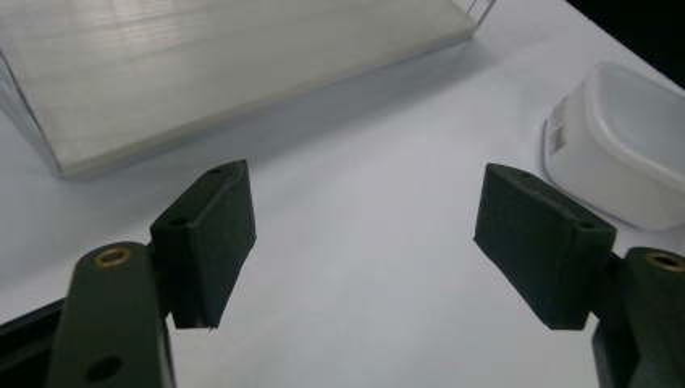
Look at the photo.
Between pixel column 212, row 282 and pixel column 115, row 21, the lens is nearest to pixel column 212, row 282.
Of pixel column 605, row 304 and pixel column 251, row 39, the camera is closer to pixel column 605, row 304.
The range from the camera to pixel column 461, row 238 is 24.8 centimeters.
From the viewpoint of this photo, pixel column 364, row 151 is 26.6 centimeters away.
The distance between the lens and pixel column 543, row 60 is 40.2 centimeters.
